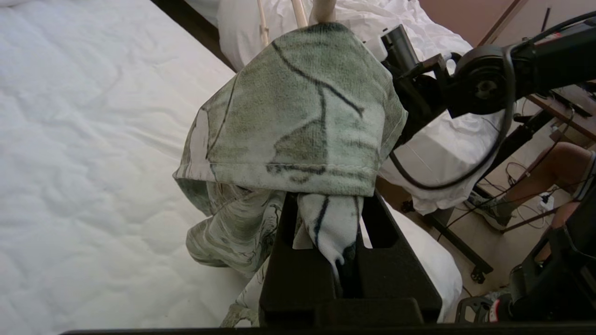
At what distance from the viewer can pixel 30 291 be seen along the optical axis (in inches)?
13.79

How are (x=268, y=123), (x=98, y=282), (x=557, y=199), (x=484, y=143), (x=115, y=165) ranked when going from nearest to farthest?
(x=268, y=123)
(x=98, y=282)
(x=115, y=165)
(x=484, y=143)
(x=557, y=199)

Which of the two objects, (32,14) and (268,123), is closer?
(268,123)

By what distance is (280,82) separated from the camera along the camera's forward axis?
0.10 m

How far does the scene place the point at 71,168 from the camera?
46.7cm

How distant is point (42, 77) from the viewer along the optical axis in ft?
1.86

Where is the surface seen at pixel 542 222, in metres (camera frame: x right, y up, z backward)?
(1.550, -0.323, -1.898)

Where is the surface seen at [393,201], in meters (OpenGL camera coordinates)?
(0.414, -0.128, -1.322)

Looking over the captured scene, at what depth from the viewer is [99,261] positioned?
15.46 inches

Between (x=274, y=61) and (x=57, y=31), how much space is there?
82.7 centimetres

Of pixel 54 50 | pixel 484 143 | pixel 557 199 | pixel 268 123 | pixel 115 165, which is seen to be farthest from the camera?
pixel 557 199

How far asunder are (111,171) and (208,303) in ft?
0.89

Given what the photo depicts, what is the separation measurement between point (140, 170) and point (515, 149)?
1.50 meters

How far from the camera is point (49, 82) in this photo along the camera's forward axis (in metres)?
0.56

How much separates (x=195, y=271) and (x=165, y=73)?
0.48m

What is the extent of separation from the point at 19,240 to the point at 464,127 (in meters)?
1.19

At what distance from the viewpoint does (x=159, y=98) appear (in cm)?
62.8

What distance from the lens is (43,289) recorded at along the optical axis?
0.35 meters

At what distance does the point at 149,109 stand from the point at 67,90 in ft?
0.49

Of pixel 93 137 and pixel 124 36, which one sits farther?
pixel 124 36

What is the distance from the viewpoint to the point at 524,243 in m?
1.72

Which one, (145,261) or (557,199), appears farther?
(557,199)

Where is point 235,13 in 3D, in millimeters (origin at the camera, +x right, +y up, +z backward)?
(-239, 595, -1119)
